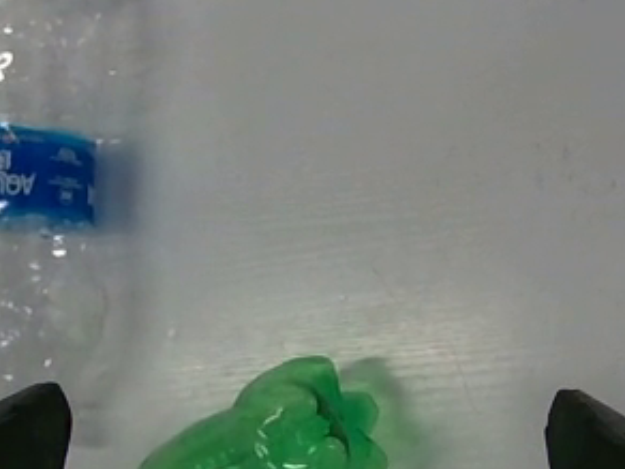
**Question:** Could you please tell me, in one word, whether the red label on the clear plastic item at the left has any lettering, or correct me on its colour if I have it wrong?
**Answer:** Blue

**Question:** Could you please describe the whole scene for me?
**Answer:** A clear plastic bottle with a blue label lies along the left side of a plain, light grey surface. A shiny, translucent green object sits at the bottom, partly cut off by the edge of the photo. Dark gripper tips show in the two lower corners.

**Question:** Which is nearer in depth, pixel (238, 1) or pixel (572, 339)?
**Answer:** Pixel (572, 339).

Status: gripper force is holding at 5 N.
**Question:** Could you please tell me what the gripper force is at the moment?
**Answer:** It is 5 N.

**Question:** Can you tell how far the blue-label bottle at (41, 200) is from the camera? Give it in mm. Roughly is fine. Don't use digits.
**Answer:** Three hundred seventy-two millimetres.

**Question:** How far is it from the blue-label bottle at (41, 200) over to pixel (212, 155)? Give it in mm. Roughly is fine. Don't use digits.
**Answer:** Seventy-eight millimetres.

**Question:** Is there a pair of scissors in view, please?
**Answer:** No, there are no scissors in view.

